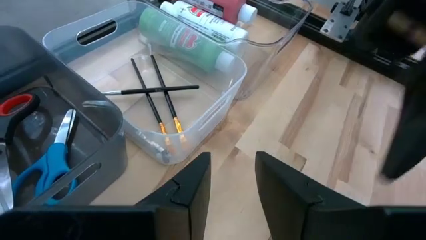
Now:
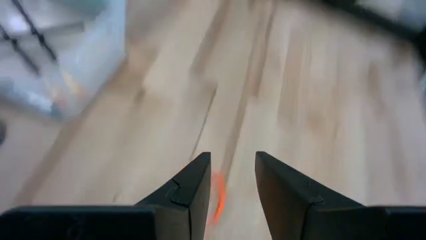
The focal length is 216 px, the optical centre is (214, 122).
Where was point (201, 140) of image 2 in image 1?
hidden
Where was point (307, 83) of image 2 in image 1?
hidden
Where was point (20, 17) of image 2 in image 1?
[154, 77]
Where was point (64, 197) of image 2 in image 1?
hidden
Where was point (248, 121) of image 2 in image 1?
hidden
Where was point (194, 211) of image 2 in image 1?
on the gripper
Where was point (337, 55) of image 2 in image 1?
out of view
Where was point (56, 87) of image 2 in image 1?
[169, 135]
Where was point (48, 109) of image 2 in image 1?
[160, 154]
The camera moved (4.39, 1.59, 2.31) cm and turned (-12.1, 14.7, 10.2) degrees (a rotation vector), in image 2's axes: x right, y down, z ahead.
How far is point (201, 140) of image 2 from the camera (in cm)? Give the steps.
In image 1: hidden, so can't triangulate
Depth ~ 25.0 cm
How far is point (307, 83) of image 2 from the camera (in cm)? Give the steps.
In image 1: hidden, so can't triangulate
Depth ~ 34.7 cm
